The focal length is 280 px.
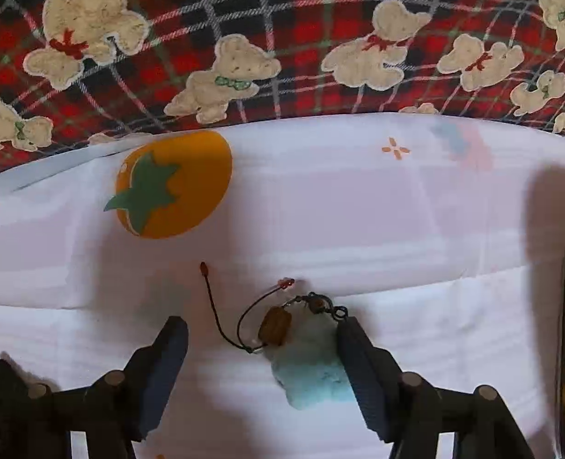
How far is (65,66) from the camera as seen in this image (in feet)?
0.330

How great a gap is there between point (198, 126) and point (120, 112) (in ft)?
0.187

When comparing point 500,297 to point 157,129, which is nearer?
point 500,297

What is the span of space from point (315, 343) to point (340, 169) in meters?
0.109

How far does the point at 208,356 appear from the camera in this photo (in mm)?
129

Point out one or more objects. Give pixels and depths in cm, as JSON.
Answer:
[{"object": "small pale blue plush charm", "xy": [315, 380], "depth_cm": 10.9}]

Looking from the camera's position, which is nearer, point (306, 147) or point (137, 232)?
point (137, 232)

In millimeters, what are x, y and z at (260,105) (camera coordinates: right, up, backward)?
(-13, 82, -175)

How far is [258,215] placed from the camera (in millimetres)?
165

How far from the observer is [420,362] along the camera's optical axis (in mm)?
121

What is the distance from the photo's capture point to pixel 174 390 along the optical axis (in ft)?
0.395

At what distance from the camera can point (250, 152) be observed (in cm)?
18.5

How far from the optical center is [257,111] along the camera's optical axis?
18.2 cm

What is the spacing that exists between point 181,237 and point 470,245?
17.7 cm

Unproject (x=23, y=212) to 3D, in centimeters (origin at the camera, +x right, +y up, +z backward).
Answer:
(-23.6, 2.1, -17.9)

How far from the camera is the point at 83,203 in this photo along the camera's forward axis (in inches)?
6.98

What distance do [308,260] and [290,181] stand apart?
53 millimetres

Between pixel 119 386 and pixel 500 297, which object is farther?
pixel 500 297
